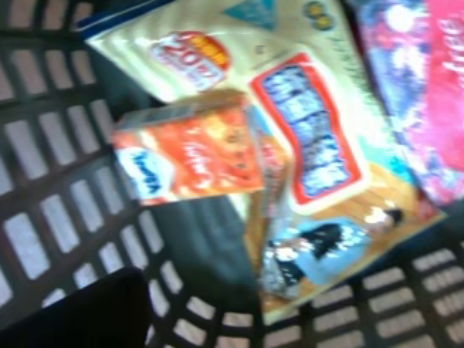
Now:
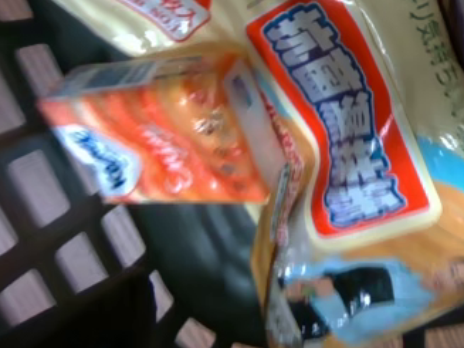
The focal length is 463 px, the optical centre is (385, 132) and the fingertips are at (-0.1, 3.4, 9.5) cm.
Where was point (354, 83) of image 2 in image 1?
[317, 108]
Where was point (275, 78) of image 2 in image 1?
[266, 110]
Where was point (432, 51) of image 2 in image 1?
[360, 87]
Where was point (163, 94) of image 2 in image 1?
[204, 120]
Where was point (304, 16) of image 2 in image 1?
[289, 72]
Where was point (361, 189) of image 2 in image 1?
[323, 169]
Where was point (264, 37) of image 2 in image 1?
[262, 86]
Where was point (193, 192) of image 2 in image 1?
[212, 187]
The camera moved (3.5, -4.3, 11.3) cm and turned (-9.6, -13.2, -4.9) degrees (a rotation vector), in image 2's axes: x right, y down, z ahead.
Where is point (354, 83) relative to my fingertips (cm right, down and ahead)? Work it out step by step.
Same point in image 1: (317, 108)
Lens distortion: small
Without the rotation = (317, 108) rotated by (9.6, 13.2, 4.9) degrees = (430, 28)
Shift in x = 430 - 354 = 76 px
Pixels from centre = 430 - 385 = 45 px
Depth = (focal length · move right - pixels from centre · move ahead) / shift = (463 · 3.5 - 45 · 11.3) / 76 = (1620.5 - 508.5) / 76 = 1112 / 76 = 14.6 cm
Right of the camera = (x - centre x) · depth / focal length = (354 - 385) · 14.6 / 463 = -1.0 cm
Down from the camera = (y - centre y) · depth / focal length = (83 - 132) · 14.6 / 463 = -1.5 cm
From the fingertips = (right, down, depth) - fingertips = (-1.0, -1.5, 14.6) - (-0.1, 3.4, 9.5) = (-0.9, -4.9, 5.1) cm
Between the fingers? no
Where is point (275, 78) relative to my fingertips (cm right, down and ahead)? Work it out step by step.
Same point in image 1: (266, 110)
Lens distortion: small
Without the rotation = (266, 110) rotated by (9.6, 13.2, 4.9) degrees = (379, 27)
Shift in x = 379 - 275 = 104 px
Pixels from centre = 379 - 385 = -6 px
Depth = (focal length · move right - pixels from centre · move ahead) / shift = (463 · 3.5 - (-6) · 11.3) / 104 = (1620.5 - (-67.8)) / 104 = 1688.3 / 104 = 16.2 cm
Right of the camera = (x - centre x) · depth / focal length = (275 - 385) · 16.2 / 463 = -3.8 cm
Down from the camera = (y - centre y) · depth / focal length = (78 - 132) · 16.2 / 463 = -1.9 cm
From the fingertips = (right, down, depth) - fingertips = (-3.8, -1.9, 16.2) - (-0.1, 3.4, 9.5) = (-3.7, -5.3, 6.7) cm
Between the fingers? no
